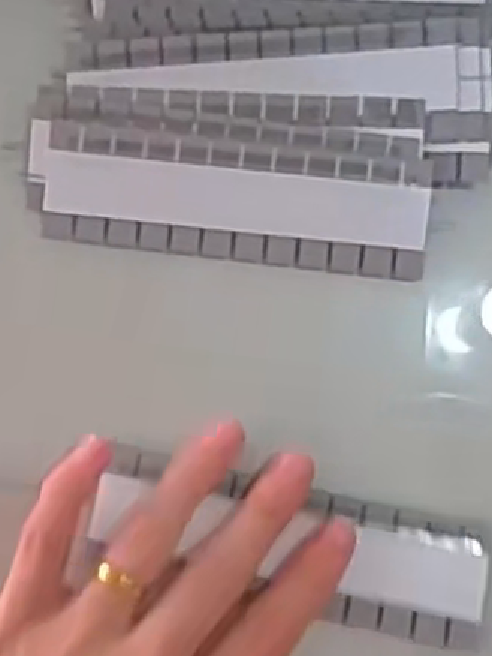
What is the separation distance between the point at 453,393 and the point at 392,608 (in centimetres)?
7.2

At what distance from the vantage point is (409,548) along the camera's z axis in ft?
1.14

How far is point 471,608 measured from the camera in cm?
34.4

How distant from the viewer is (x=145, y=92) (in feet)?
1.13

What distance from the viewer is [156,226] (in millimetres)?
352

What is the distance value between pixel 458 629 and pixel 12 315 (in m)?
0.18

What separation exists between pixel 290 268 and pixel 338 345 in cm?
3.0

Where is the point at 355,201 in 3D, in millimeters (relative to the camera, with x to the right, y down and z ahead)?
(36, -42, 350)

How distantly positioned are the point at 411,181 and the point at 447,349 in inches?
2.23

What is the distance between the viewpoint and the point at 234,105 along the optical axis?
1.130ft

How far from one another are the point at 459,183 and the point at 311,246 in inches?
2.09

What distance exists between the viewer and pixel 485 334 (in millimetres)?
355

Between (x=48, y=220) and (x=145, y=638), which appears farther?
(x=48, y=220)

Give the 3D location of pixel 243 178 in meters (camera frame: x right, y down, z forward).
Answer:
(-0.001, -0.049, 0.349)

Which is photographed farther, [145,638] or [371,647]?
[371,647]

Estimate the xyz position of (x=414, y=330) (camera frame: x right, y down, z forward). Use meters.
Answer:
(0.056, 0.000, 0.355)

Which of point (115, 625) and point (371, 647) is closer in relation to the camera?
point (115, 625)

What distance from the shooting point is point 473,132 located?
0.35 metres

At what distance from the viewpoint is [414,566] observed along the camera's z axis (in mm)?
346

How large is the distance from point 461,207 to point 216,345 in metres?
0.09

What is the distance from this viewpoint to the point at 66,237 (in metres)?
0.35
